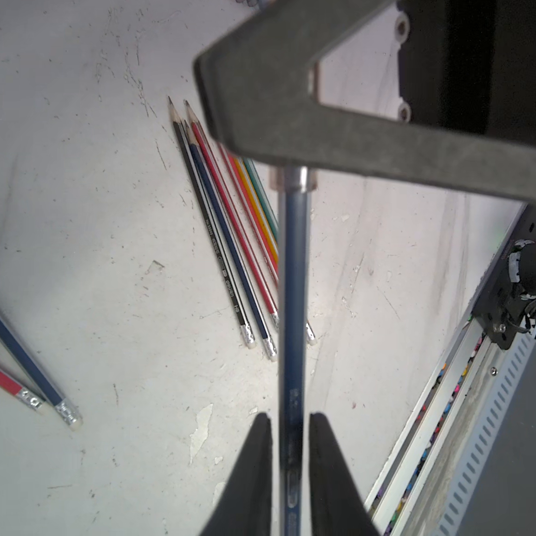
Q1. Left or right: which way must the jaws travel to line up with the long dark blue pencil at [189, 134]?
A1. Left

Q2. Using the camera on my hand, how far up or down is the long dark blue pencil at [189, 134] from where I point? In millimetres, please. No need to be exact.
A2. Up: 56 mm

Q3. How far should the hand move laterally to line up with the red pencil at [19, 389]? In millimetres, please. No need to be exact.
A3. Left: 163 mm

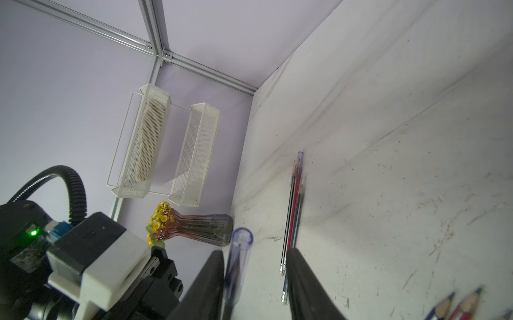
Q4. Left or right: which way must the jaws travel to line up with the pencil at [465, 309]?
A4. Right

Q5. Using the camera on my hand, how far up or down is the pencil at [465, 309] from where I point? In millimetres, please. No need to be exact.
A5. Down: 54 mm

